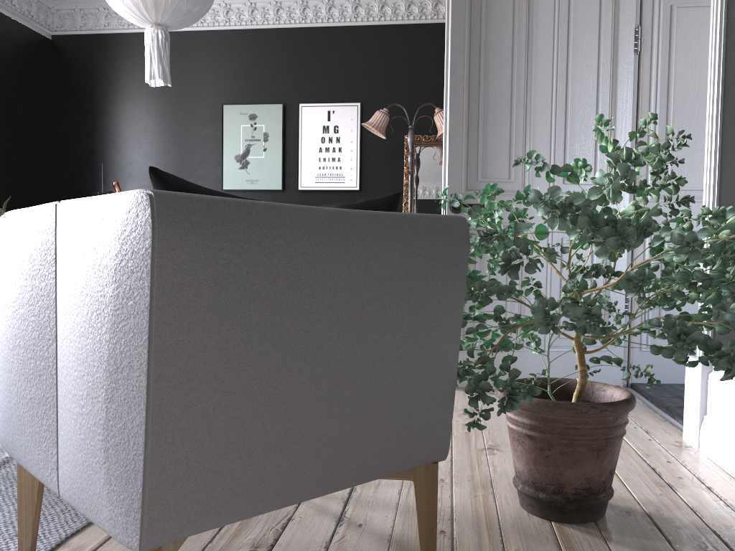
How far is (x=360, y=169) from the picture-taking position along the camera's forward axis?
7768 mm

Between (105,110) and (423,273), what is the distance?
26.6ft

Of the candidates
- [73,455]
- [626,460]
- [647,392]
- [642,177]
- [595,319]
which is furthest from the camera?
[642,177]

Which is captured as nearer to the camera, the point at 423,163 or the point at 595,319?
the point at 595,319

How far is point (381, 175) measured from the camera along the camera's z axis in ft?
25.5

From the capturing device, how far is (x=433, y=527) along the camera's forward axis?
141cm

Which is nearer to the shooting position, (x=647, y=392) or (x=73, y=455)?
(x=73, y=455)

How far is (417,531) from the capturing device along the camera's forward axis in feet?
5.42

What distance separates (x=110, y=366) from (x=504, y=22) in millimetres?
3113

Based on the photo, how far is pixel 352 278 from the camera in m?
1.13

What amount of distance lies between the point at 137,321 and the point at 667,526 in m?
1.50

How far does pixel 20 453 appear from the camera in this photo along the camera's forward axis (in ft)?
4.32

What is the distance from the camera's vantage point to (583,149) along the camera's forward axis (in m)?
3.52

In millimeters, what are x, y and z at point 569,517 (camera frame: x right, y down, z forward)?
(543, 617, 1710)

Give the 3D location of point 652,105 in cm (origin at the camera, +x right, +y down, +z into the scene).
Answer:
(158, -102, 354)

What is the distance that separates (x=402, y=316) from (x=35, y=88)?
835cm

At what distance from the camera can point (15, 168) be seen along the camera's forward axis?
7.63 m

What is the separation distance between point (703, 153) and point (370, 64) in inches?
196

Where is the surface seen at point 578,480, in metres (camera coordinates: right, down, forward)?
(0.56, 0.51, 1.69)

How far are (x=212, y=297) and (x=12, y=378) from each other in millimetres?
617

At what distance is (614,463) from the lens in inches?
67.9

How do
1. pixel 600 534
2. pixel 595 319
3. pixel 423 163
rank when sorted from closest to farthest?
pixel 595 319, pixel 600 534, pixel 423 163

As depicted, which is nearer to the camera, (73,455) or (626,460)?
(73,455)
